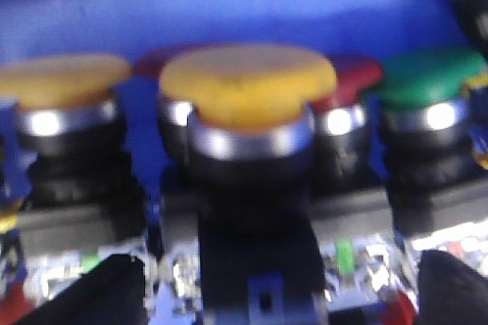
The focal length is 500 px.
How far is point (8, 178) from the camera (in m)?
0.151
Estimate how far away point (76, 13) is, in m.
0.144
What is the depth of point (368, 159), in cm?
14.7
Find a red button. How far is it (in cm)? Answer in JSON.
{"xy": [360, 73], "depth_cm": 13.6}
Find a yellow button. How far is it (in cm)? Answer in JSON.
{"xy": [247, 88], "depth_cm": 10.9}
